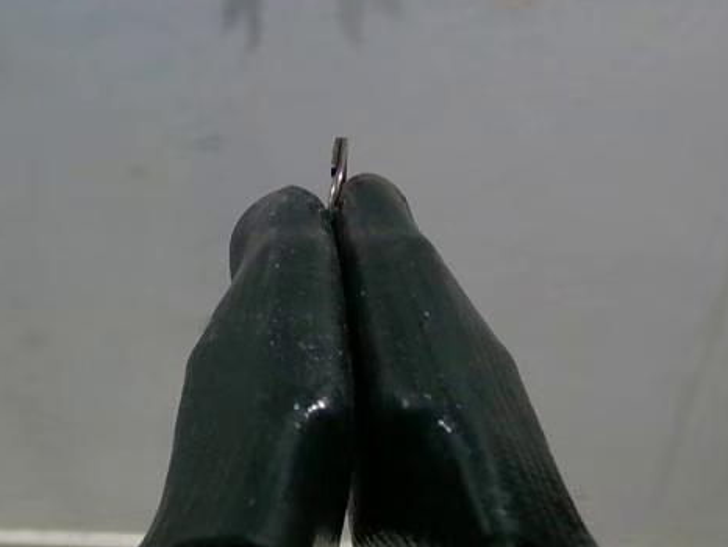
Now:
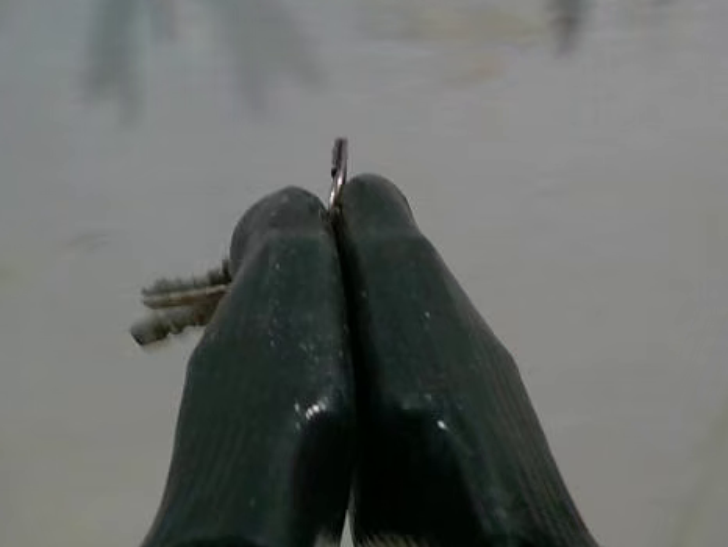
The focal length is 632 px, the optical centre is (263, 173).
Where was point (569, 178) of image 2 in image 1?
[595, 94]
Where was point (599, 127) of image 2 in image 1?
[618, 50]
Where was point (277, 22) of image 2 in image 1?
out of view
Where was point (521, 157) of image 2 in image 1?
[556, 75]
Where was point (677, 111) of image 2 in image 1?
[680, 38]
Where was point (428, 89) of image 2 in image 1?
[485, 19]
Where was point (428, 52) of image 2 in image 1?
out of view
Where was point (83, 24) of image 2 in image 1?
out of view
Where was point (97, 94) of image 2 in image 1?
[231, 23]
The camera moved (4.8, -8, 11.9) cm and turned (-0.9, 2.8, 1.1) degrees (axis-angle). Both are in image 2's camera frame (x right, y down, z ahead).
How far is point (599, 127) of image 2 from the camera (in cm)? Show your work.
Same point in image 1: (618, 50)
Lens distortion: small
With the camera's turn undone = (618, 50) rotated by (0.9, -2.8, -1.1) degrees = (577, 37)
Disparity in y = 37 - 127 = -90 px
Pixels from centre = 37 - 173 = -136 px
Depth = (focal length × move down - pixels from centre × move ahead) / disparity = (632 × (-8) - (-136) × 11.9) / (-90) = (-5056 - (-1618.4)) / (-90) = -3437.6 / (-90) = 38.2 cm
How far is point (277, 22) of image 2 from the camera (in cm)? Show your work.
Same point in image 1: out of view, so can't triangulate
Estimated depth ≈ 35.4 cm
